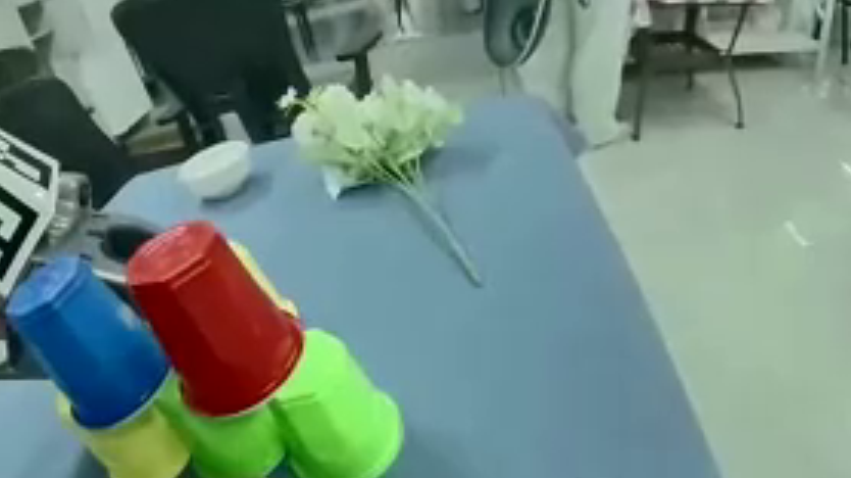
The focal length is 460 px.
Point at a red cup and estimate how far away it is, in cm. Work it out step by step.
Location: (221, 329)
Opposite edges: (162, 344), (265, 289)
Apparent size = √((265 - 162)² + (344 - 289)²) = 117 px
True size ≈ 5.3 cm
Distance from the camera = focal length × true size / apparent size = 460 × 5.3 / 117 = 20.8 cm
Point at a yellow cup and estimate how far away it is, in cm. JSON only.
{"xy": [139, 455], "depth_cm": 25.4}
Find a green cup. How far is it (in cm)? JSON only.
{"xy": [344, 427], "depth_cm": 23.3}
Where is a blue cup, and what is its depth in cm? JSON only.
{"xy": [90, 344], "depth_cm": 20.9}
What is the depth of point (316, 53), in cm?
351.3
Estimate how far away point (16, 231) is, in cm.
22.6
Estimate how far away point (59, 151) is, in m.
1.138
